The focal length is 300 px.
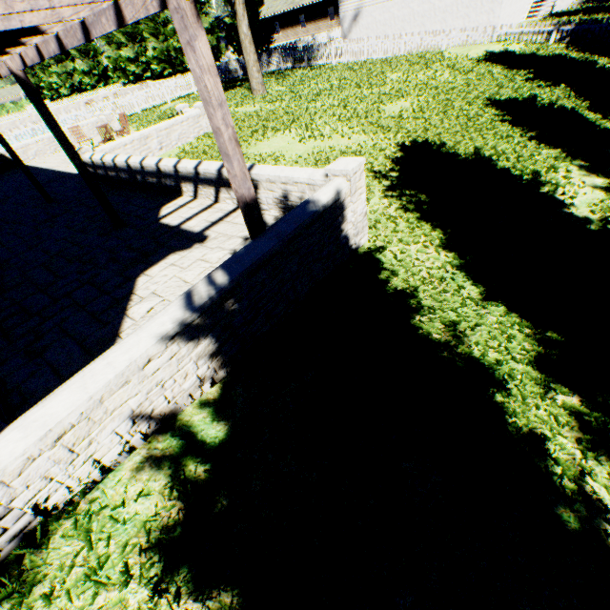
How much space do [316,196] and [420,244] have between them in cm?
259

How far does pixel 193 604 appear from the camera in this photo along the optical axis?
79.4 inches

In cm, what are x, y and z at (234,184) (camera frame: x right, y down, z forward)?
(-77, -133, 337)

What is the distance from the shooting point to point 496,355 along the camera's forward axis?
378cm

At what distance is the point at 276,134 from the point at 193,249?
755 cm

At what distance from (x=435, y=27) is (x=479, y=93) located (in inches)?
474

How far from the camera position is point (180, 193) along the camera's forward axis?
7.67 m

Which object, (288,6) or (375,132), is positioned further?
(288,6)

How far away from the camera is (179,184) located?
741cm

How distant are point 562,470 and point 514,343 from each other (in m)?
1.49

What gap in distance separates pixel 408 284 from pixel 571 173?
587 cm

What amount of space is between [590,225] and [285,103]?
13.3 meters

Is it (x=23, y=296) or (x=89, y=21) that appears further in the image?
(x=23, y=296)

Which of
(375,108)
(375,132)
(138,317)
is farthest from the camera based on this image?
(375,108)

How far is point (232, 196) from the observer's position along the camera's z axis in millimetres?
6445

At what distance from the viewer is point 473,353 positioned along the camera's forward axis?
12.7 feet

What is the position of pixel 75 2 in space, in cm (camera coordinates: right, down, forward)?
(-189, -249, 251)

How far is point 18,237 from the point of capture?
7.75 metres

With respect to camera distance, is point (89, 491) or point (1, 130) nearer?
point (89, 491)

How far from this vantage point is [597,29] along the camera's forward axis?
44.3ft

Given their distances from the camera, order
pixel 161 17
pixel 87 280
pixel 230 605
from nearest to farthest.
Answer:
pixel 230 605
pixel 87 280
pixel 161 17

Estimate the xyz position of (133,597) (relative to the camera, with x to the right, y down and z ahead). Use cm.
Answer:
(-120, 204, 213)

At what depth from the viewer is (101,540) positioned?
2396 mm
